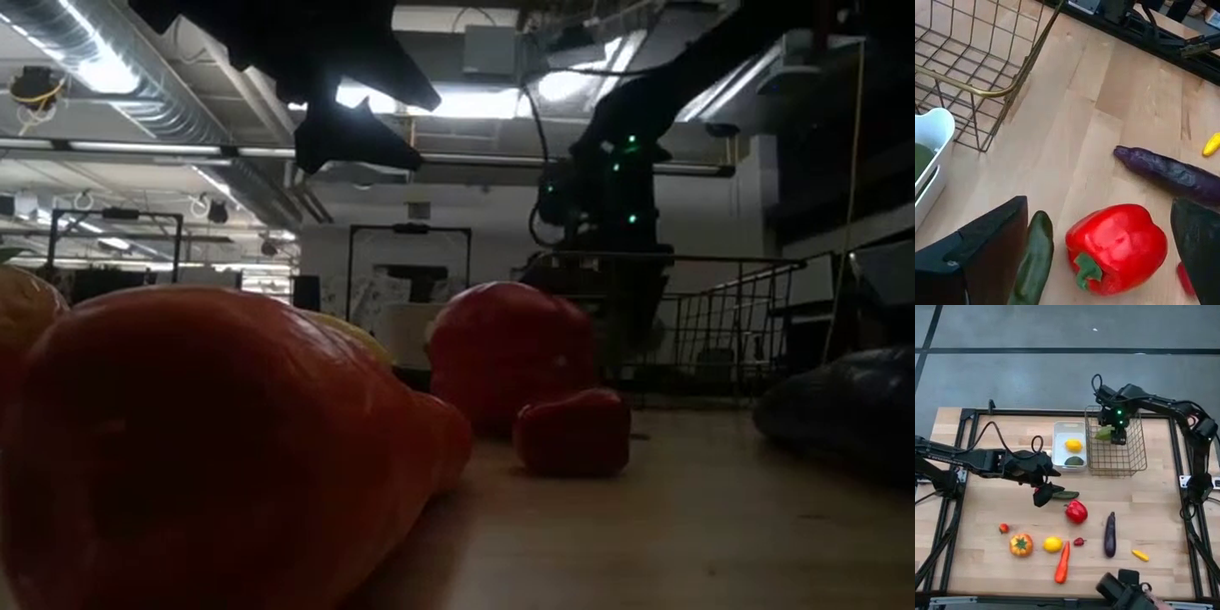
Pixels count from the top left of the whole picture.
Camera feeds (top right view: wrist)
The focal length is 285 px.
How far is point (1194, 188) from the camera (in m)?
0.342
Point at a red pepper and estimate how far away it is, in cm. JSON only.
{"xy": [1118, 245], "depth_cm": 23.3}
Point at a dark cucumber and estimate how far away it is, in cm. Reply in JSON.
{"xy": [1032, 257], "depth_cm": 24.1}
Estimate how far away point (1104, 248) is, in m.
0.233
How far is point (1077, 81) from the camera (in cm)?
42.9
